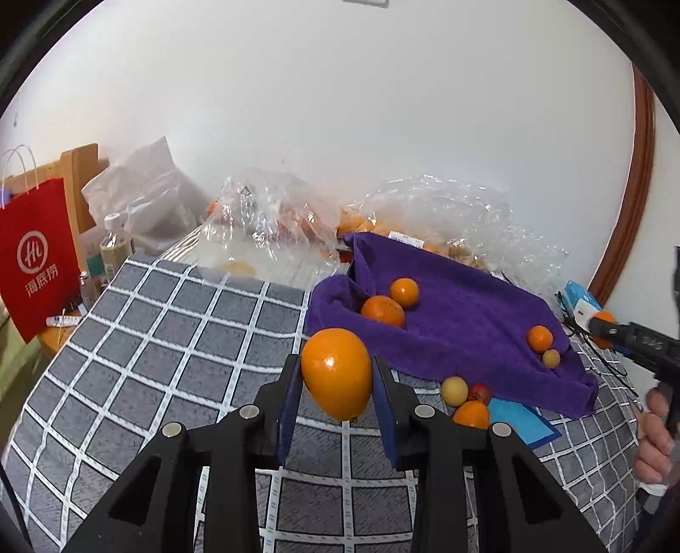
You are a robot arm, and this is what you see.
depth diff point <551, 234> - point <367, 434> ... 0.287 m
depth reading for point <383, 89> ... 0.355 m
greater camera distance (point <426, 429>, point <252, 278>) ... point <252, 278>
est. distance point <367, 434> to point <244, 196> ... 0.307 m
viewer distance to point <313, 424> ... 0.158 m
